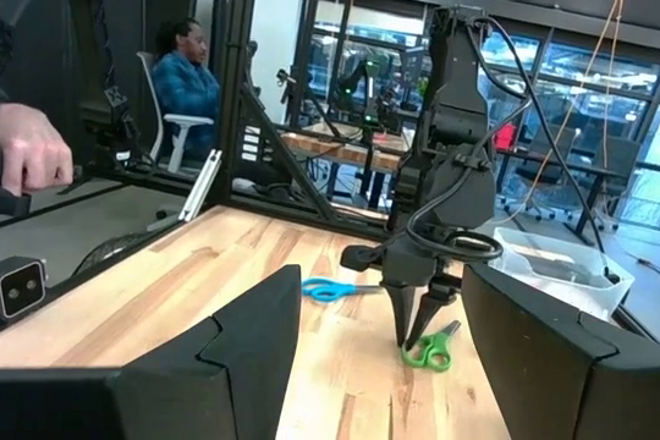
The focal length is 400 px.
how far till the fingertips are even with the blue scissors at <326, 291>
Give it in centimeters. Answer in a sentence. In the pointing direction, the distance still to close between the jaws and the blue scissors at <326, 291> is 37.3 centimeters.
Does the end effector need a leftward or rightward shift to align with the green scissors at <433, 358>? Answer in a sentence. The side of the gripper that the green scissors at <433, 358> is on is the right.
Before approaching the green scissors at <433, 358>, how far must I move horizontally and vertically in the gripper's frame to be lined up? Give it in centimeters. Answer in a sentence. The alignment correction needed for the green scissors at <433, 358> in the tool frame is 7.7 centimeters right and 25.1 centimeters down.
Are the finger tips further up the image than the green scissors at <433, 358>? Yes.
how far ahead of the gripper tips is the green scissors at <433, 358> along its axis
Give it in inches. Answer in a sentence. The approach-axis offset between the TCP and the green scissors at <433, 358> is 10.5 inches.
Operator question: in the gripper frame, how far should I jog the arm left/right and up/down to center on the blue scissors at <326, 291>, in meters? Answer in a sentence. In the gripper frame, pointing the fingers straight at the blue scissors at <326, 291> calls for a shift of 0.048 meters left and 0.227 meters down.
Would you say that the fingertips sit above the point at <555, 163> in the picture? No.
